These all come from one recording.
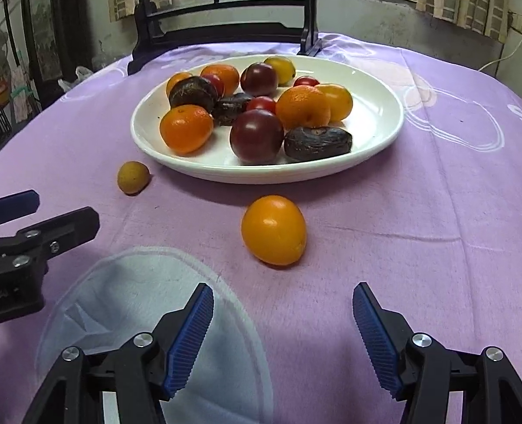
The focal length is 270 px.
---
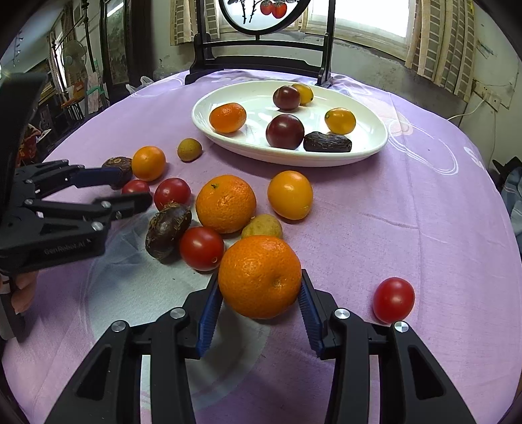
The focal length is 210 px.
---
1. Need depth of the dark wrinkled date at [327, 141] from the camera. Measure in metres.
0.18m
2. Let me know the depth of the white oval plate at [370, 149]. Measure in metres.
0.17m
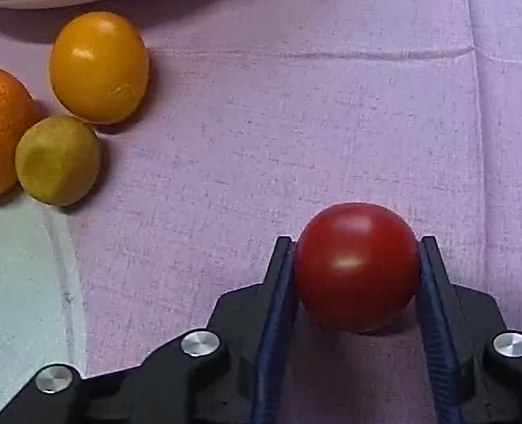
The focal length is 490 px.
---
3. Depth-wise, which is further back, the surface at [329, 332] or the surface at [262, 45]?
the surface at [262, 45]
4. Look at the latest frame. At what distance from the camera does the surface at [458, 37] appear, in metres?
0.16m
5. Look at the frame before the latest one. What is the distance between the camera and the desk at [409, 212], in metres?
0.17m
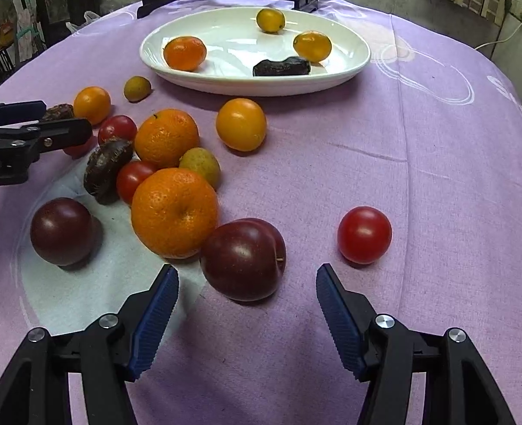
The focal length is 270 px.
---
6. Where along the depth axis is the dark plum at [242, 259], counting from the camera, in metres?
0.11m
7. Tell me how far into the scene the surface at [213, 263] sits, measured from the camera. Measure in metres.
0.11m
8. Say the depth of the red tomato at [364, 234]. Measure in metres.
0.12m
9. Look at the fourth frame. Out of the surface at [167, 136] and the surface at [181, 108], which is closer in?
the surface at [167, 136]
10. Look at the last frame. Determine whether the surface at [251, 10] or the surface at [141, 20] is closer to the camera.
the surface at [251, 10]
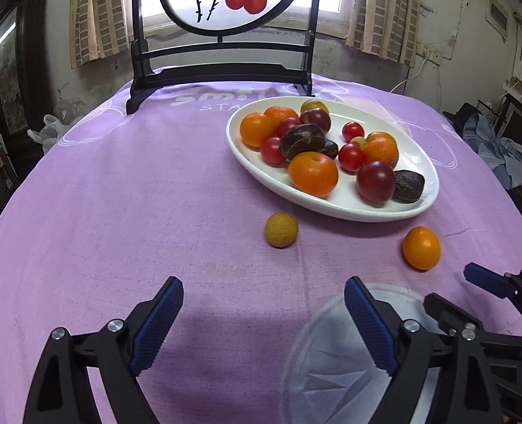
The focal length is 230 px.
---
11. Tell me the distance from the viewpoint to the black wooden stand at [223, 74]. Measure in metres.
0.38m
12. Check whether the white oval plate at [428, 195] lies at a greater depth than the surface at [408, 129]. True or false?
false
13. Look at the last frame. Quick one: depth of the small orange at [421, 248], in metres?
0.15m
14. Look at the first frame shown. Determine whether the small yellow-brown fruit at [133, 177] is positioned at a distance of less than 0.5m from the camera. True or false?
true
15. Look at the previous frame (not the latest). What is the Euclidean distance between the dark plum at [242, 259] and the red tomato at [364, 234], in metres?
0.06m
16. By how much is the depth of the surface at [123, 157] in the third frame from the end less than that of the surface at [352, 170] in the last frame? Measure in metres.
0.07m
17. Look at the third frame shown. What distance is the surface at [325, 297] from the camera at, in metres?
0.11m
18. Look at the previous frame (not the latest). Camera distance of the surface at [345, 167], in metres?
0.18m
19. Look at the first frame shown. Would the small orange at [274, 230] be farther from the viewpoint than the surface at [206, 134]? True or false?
false
